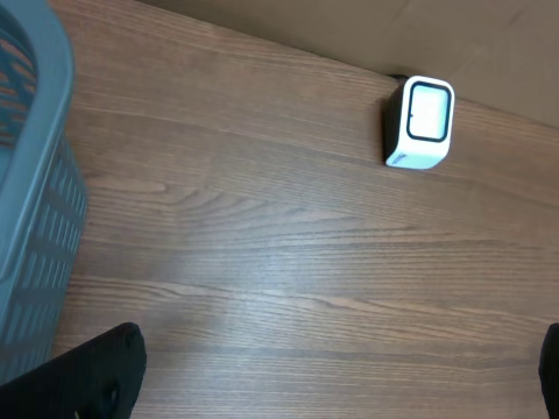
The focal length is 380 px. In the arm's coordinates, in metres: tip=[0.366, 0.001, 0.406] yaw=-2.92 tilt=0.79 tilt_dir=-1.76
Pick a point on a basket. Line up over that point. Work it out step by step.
Basket: pixel (22, 179)
Going straight down, the gripper lands at: (209, 313)
Gap right in the image ≈ -0.119 m
Gap up in the image ≈ 0.072 m
Image right, in the arm's axes = (cos(yaw), sin(yaw)) = (cos(-2.92), sin(-2.92)) = (-0.976, -0.220)
Image up, in the arm's axes = (-sin(yaw), cos(yaw)) = (0.220, -0.976)
Move = gap right × image right + gap up × image up = -0.119 × (-0.976, -0.220) + 0.072 × (0.220, -0.976) = (0.132, -0.044) m
New position = tip + move = (0.366, 0.001) + (0.132, -0.044) = (0.498, -0.043) m
Length of the move = √(0.132² + (-0.044)²) = 0.139 m
Lined up before moving (within 0.02 m)? 0.139 ≥ 0.02, so no
